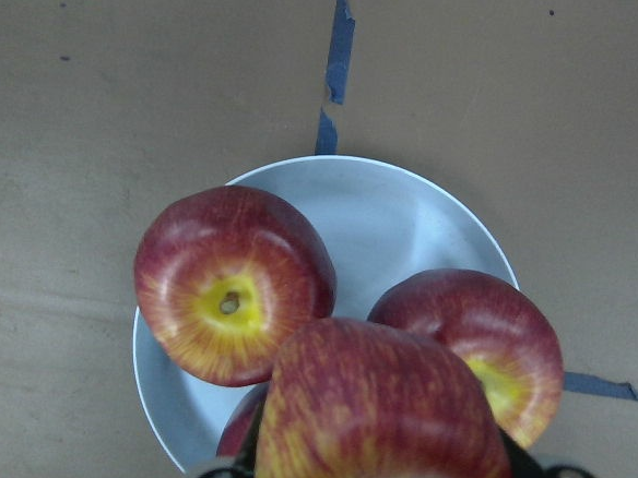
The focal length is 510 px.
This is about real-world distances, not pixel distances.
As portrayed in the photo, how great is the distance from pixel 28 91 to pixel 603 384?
1.031ft

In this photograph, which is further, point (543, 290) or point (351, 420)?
point (543, 290)

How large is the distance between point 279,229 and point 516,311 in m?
0.090

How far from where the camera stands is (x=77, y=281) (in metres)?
0.251

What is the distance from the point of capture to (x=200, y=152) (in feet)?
0.794

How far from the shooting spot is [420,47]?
0.233 metres

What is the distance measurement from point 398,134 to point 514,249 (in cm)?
7.9

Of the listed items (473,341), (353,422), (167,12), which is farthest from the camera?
(167,12)

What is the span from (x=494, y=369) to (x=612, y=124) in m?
0.137

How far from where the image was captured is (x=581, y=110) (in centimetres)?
23.5

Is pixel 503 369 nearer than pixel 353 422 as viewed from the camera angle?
No

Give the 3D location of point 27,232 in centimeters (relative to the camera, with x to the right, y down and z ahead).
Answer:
(-14.2, -0.3, 24.9)

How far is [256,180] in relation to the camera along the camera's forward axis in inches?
8.81

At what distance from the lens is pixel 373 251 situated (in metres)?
0.241

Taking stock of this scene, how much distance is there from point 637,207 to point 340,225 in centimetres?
14.3

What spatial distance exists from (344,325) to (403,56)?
146mm

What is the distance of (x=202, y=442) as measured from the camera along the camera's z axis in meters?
0.247

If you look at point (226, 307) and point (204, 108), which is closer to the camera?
point (226, 307)

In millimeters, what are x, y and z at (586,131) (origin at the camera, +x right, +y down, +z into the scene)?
(125, -51, 236)

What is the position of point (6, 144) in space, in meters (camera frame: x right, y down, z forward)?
(-0.149, -0.045, 0.244)

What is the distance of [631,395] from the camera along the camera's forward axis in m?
0.251

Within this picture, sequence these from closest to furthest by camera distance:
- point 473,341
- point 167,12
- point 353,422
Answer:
point 353,422
point 473,341
point 167,12

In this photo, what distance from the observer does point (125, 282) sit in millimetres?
251
